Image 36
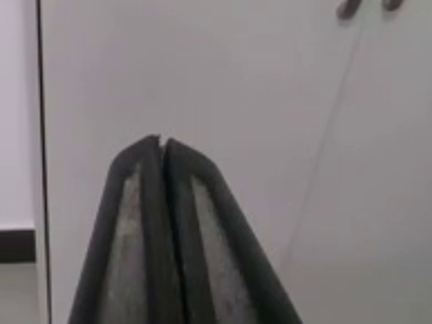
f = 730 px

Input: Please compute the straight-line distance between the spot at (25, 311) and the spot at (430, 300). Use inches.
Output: 24.5
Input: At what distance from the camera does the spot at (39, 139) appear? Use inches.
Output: 25.4
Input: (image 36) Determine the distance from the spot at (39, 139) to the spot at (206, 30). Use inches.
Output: 6.9
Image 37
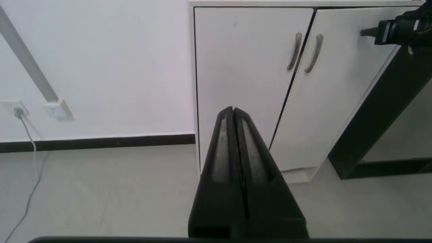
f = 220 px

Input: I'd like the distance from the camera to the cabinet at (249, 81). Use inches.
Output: 25.1
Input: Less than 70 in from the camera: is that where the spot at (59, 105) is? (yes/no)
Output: Yes.
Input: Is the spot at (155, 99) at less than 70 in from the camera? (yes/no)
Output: Yes.
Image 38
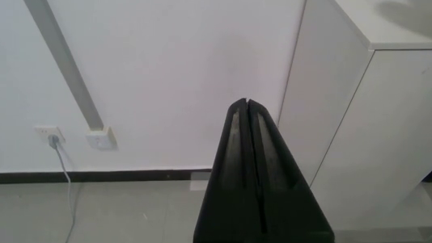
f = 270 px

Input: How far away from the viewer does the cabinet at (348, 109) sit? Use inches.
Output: 17.5
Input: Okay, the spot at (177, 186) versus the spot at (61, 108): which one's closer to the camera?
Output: spot at (61, 108)
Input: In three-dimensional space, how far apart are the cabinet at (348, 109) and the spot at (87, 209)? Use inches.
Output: 42.7
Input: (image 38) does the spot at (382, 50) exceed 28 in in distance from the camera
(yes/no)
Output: No.
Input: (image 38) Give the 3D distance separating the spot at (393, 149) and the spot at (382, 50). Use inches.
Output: 10.7
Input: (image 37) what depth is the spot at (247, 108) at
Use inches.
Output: 28.1
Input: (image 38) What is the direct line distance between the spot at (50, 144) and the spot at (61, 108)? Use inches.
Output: 7.6
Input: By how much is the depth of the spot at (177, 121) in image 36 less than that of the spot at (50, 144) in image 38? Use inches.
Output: 11.5
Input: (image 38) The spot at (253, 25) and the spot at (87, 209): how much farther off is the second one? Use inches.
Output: 17.3
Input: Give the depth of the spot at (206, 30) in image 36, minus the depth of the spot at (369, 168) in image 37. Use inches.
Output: -19.5
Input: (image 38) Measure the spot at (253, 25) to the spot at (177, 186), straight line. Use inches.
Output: 30.4
